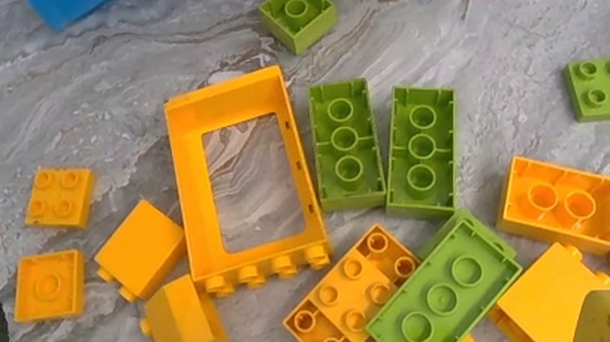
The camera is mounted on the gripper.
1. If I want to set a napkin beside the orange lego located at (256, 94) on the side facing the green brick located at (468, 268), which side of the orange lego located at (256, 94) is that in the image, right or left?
right
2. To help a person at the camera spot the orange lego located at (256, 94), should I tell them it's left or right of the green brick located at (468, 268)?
left
